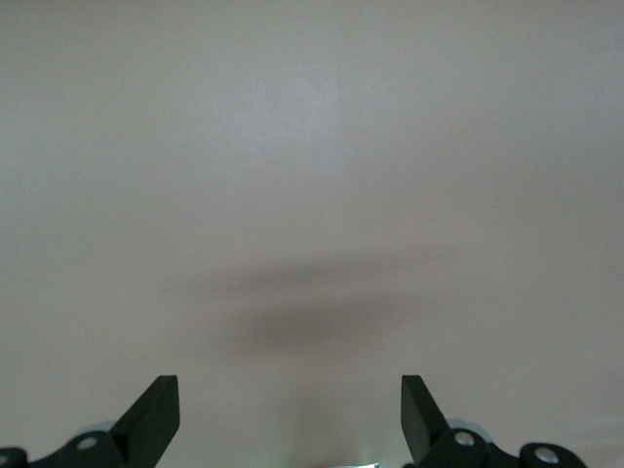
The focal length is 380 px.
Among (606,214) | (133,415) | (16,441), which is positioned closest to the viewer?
(133,415)

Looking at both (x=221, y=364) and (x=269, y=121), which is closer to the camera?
(x=269, y=121)

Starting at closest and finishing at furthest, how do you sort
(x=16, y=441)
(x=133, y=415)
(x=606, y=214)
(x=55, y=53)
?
(x=133, y=415), (x=55, y=53), (x=606, y=214), (x=16, y=441)

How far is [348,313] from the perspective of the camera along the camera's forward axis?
0.629 m

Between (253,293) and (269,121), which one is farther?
(253,293)

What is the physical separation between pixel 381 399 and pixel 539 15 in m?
0.651

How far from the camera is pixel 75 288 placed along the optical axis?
2.004 ft

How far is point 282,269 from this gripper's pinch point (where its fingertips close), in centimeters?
45.1

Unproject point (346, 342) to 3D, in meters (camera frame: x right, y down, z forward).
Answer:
(0.053, 0.176, 0.638)

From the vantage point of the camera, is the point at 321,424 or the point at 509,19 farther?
the point at 321,424

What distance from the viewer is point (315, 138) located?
575mm

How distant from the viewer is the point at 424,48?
21.74 inches

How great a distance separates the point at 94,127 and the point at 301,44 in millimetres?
335

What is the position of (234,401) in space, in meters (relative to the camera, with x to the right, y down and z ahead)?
(-0.140, 0.282, 0.652)

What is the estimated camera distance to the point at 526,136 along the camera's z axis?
0.579 metres

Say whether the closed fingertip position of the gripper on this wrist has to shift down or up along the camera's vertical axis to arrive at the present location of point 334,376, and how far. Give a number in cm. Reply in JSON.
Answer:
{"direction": "down", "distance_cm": 17.6}

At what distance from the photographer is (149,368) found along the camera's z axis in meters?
0.638

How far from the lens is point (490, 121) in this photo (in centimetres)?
57.4

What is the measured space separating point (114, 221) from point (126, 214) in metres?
0.023

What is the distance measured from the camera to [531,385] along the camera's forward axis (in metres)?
0.655

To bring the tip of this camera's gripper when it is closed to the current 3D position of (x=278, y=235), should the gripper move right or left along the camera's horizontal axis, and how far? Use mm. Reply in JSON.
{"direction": "left", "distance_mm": 48}

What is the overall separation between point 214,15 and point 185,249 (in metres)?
0.349

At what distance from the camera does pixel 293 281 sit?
0.617 m

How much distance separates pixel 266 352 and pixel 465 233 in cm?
38.2

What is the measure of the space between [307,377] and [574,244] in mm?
494

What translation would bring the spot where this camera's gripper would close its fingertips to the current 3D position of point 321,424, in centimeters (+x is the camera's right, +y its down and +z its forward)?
(2.1, 26.7, 49.9)

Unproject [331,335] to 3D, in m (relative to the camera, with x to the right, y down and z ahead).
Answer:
(0.027, 0.164, 0.635)
